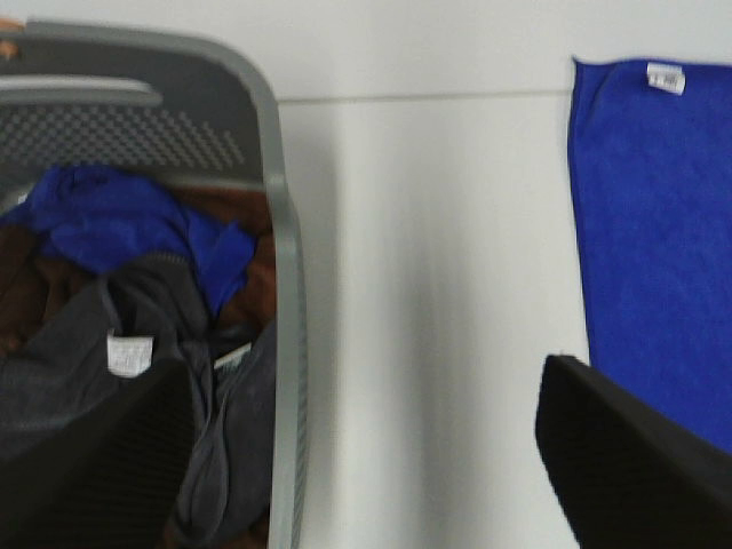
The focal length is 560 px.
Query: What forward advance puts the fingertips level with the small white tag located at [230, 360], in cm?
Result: Roughly 20 centimeters.
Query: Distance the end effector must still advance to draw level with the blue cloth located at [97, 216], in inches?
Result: It's 9 inches.
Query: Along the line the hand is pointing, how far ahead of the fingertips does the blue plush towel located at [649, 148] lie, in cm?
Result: It's 33 centimeters.
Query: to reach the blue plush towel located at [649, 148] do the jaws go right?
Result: yep
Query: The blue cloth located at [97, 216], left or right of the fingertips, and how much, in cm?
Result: About 16 centimeters left.
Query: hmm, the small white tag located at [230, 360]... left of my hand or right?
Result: The answer is left.
